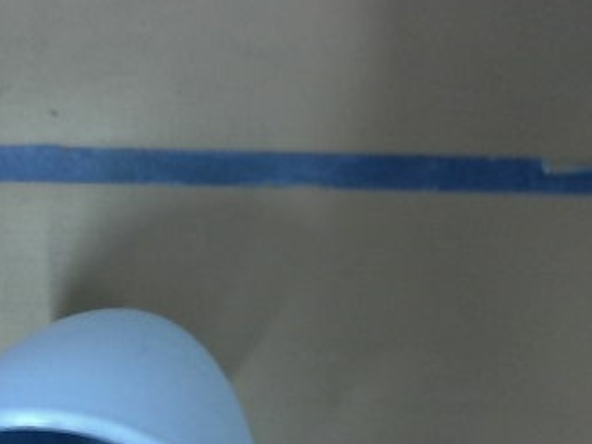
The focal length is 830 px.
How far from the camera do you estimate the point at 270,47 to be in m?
0.225

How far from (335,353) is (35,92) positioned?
11.2 cm

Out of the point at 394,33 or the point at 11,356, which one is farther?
the point at 394,33

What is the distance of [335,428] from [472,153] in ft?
0.291

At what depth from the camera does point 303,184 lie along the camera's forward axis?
0.233 metres

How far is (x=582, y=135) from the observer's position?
23.7cm

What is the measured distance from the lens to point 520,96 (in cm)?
23.3

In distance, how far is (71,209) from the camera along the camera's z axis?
0.230 meters

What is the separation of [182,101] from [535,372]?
0.128 m

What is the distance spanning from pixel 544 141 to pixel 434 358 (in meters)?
0.068

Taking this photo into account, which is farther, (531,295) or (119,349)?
(531,295)

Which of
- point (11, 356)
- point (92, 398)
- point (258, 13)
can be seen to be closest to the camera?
point (92, 398)

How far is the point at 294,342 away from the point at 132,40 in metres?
0.096

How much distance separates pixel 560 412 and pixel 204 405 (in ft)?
0.399

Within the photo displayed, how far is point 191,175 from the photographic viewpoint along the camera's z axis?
0.756 ft

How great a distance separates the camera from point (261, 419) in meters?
0.246

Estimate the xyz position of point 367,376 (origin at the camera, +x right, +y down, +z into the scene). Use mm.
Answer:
(21, 45, 246)

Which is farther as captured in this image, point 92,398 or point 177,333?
point 177,333

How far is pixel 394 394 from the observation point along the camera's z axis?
0.813ft

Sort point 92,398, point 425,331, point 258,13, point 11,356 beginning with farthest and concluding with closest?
point 425,331 → point 258,13 → point 11,356 → point 92,398

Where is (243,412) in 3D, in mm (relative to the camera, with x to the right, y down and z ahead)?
(-15, 56, 244)

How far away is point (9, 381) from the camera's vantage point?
0.488ft

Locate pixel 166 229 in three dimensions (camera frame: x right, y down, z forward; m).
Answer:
(-0.036, 0.002, 0.233)
